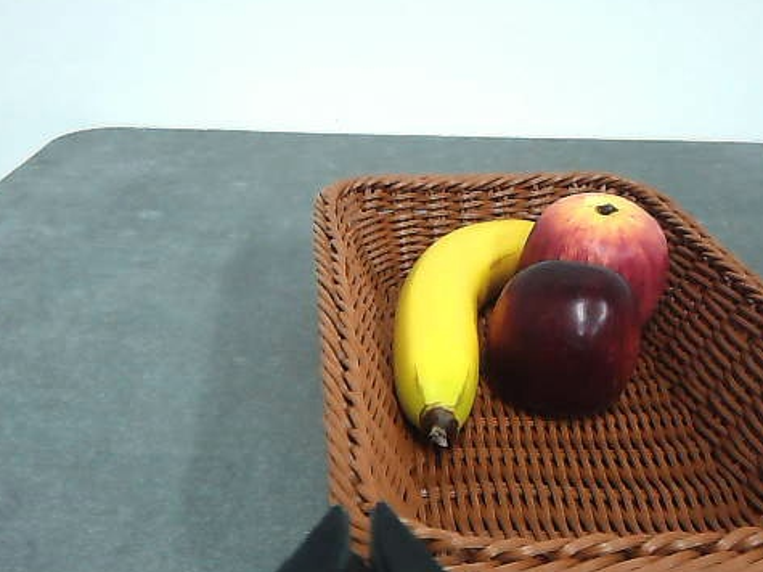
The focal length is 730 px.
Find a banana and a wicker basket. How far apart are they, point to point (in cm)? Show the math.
Banana: pixel (468, 265), depth: about 35.1 cm
Wicker basket: pixel (704, 498), depth: about 27.9 cm
Difference in the image plane: about 12.6 cm
Depth difference = 35.1 - 27.9 = 7.2 cm
Straight-line distance = sqrt(difference in the image plane^2 + depth difference^2) = sqrt(12.6^2 + 7.2^2) = 14.5 cm
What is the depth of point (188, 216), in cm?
52.5
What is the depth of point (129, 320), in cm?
40.0
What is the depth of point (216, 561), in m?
0.261
